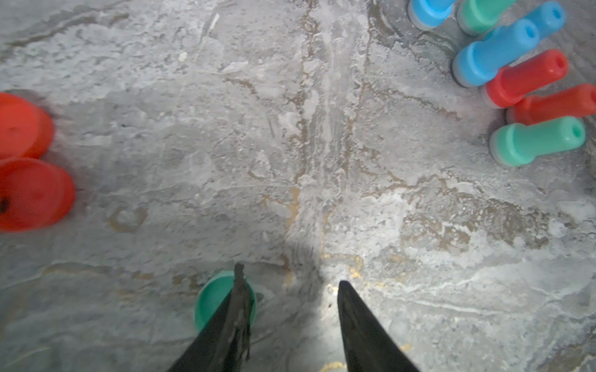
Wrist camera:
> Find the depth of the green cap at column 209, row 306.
The camera is 9.0 cm from the green cap at column 209, row 306.
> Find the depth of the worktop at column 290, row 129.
The camera is 10.9 cm from the worktop at column 290, row 129.
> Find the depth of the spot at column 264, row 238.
The camera is 10.0 cm from the spot at column 264, row 238.
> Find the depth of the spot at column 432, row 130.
The camera is 12.7 cm from the spot at column 432, row 130.
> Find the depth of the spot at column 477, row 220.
The camera is 12.7 cm from the spot at column 477, row 220.
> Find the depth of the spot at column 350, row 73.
The camera is 11.9 cm from the spot at column 350, row 73.
